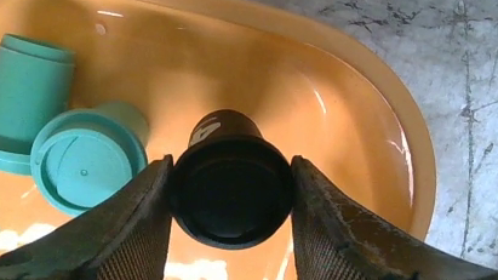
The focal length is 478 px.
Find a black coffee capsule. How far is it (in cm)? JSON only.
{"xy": [229, 192], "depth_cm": 13.1}
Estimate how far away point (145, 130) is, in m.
0.182
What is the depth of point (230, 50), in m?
0.175
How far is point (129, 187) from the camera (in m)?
0.115
